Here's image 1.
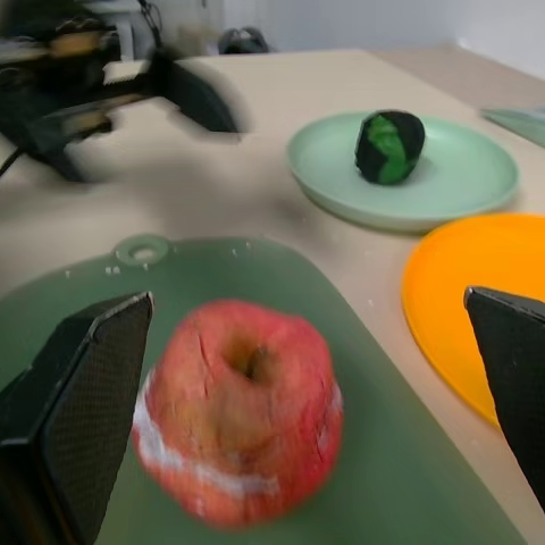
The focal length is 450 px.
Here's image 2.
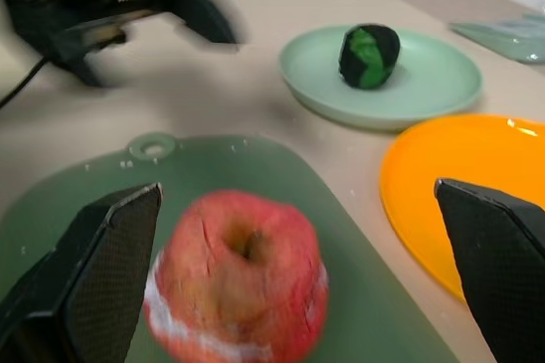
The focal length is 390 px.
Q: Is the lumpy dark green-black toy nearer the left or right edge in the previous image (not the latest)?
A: right
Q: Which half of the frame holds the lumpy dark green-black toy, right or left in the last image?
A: right
